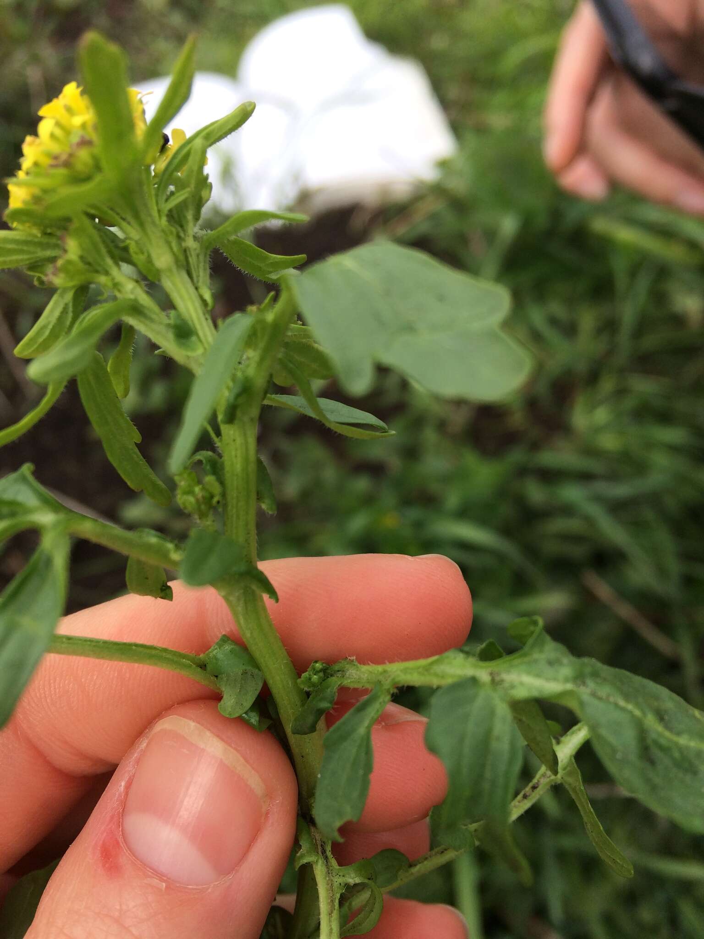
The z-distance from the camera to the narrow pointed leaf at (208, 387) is 12.1 cm.
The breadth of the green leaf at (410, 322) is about 1.7 cm.
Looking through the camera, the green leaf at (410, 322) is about 12.1 cm away.
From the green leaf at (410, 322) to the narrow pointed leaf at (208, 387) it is 2.3 cm.
